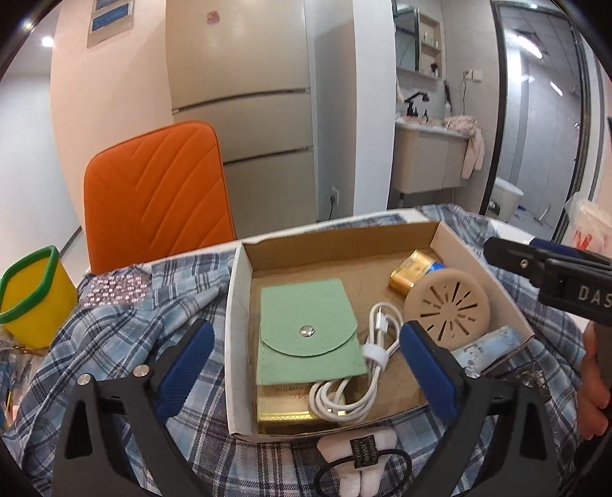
Input: What's the distance to the point at column 293, row 425 from the camera position? No need to be exact. Reply in plain English.
Output: That's 5 in.
Input: What's the distance between the point at column 405, row 76 and the point at column 129, row 112? No need to be exact. Reply in plain English.
Output: ~71 in
Input: How far are the point at column 293, row 425 and the point at column 433, row 75 from each other? No need to be exact. Reply in plain English.
Output: Around 84 in.
Input: So how far away from us is the point at column 422, row 164 in this picture? No need to be exact. Reply in plain English.
Output: It's roughly 47 in from the lens.
Input: Which one is less deep in the scene, the point at column 405, row 76 or the point at column 129, row 112? Reply in plain English.
Output: The point at column 129, row 112, it seems.
